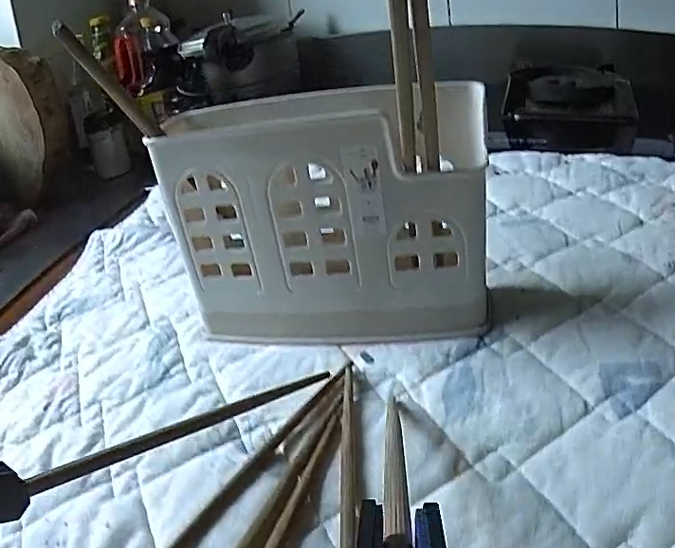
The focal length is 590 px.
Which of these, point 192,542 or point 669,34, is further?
point 669,34

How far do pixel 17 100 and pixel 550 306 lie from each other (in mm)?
758

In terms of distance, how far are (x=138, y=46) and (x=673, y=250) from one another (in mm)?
831

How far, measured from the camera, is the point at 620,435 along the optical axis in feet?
0.839

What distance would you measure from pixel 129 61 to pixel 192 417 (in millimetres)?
760

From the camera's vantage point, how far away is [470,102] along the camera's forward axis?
0.326 meters

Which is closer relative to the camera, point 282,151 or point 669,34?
point 282,151

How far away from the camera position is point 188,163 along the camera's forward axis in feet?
1.061

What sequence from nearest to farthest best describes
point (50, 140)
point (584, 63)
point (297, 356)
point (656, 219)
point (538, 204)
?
point (297, 356) → point (656, 219) → point (538, 204) → point (50, 140) → point (584, 63)

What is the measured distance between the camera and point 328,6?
1.128 m

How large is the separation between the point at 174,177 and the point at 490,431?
0.738ft

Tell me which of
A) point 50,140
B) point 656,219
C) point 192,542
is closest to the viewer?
point 192,542

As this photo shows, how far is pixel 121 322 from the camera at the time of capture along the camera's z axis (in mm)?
435

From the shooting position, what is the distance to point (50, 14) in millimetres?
917

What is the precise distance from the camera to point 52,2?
91.7cm

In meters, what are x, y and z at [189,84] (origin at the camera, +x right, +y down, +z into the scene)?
(-0.236, -0.305, 0.877)

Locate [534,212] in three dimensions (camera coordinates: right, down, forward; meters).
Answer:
(0.168, -0.057, 0.487)

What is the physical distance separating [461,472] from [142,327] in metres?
0.270

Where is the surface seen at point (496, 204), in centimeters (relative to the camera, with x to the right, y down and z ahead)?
(14.0, -6.5, 50.9)

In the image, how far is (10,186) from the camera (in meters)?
0.823

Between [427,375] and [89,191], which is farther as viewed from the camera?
[89,191]

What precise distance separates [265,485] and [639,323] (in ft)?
0.807

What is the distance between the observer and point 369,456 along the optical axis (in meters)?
0.274
